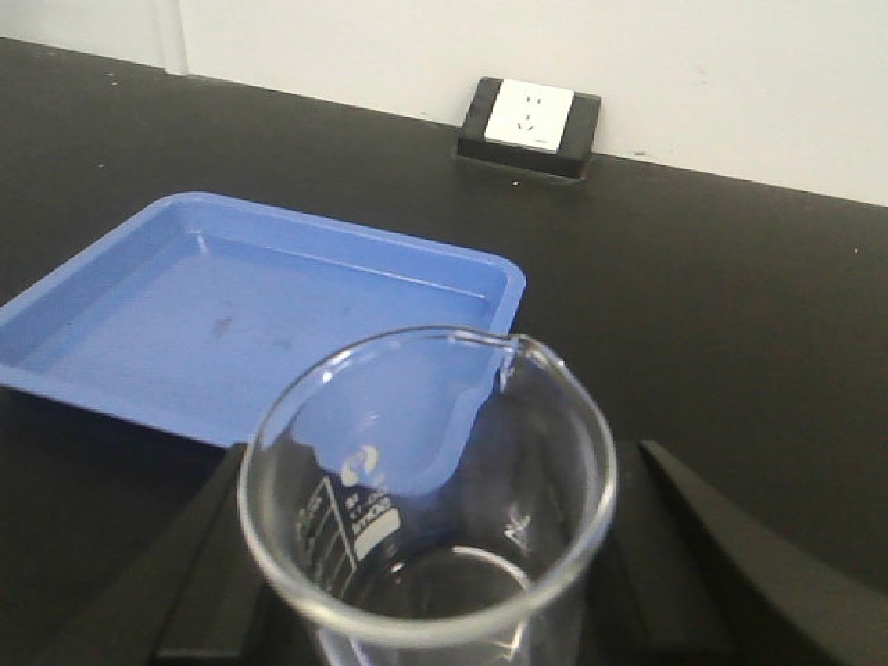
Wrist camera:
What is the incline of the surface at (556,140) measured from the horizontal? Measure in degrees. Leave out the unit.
32
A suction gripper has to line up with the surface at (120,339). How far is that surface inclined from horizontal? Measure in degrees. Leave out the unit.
1
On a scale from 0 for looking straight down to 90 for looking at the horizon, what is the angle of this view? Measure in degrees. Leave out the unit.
52
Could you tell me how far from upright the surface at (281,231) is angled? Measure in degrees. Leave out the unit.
20
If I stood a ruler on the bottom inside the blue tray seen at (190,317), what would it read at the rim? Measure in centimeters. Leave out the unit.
3.1
